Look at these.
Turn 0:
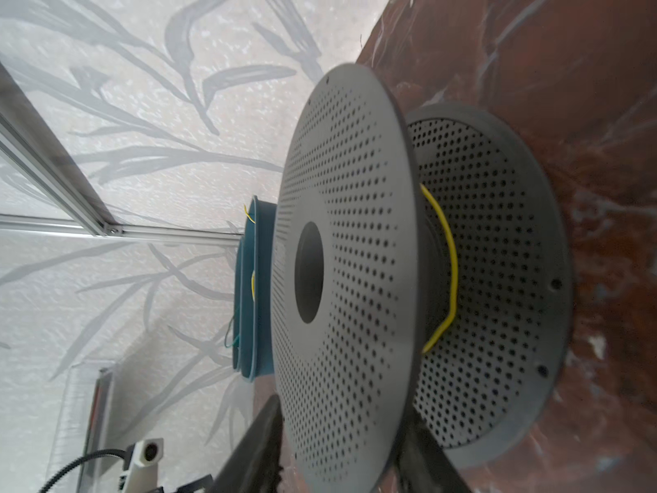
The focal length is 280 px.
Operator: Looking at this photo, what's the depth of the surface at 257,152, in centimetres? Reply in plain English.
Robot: The surface at 257,152 sits about 47.8 centimeters away.
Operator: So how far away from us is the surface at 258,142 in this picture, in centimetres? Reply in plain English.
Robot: The depth is 45.3 centimeters.
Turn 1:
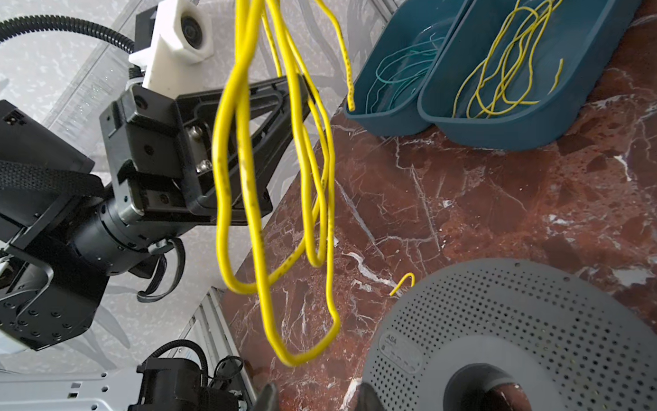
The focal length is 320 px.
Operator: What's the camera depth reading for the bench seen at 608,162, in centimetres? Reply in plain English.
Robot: Around 29.6 centimeters.
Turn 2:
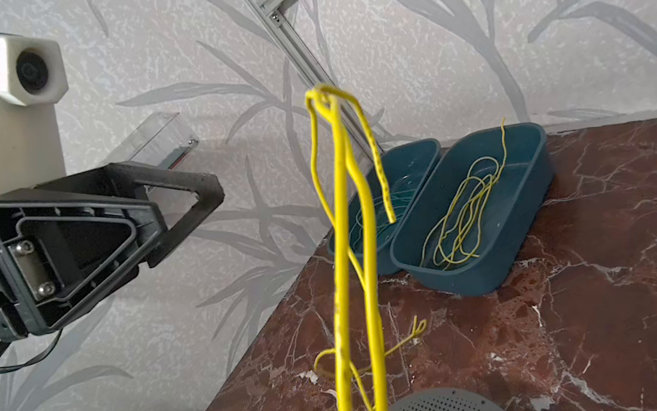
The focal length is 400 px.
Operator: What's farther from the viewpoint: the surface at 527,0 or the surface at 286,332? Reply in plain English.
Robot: Looks like the surface at 286,332.
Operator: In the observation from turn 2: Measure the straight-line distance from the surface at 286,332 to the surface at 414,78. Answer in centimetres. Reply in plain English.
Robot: Roughly 50.2 centimeters in a straight line.
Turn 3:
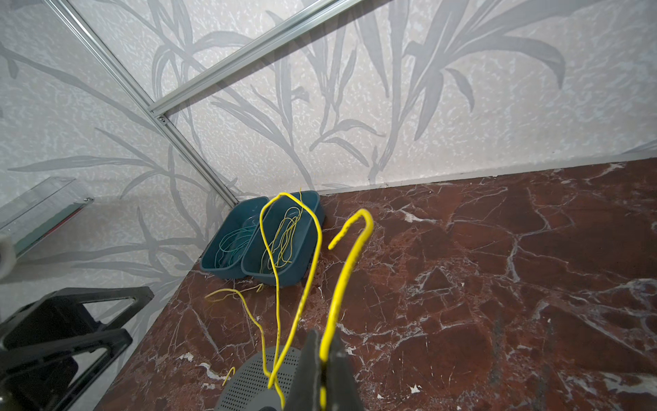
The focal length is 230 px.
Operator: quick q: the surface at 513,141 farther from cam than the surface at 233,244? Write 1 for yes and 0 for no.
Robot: 0
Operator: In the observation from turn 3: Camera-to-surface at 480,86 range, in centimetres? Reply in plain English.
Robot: About 42.7 centimeters.
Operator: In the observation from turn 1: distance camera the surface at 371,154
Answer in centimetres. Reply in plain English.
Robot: About 54.1 centimeters from the camera.
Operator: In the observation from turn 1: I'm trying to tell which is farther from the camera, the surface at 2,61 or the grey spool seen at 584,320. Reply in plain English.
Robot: That would be the surface at 2,61.
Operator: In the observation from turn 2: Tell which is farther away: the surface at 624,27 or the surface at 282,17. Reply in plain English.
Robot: I think the surface at 282,17.
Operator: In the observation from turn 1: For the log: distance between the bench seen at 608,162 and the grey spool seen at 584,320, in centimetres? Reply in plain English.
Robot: Estimated: 16.7 centimeters.
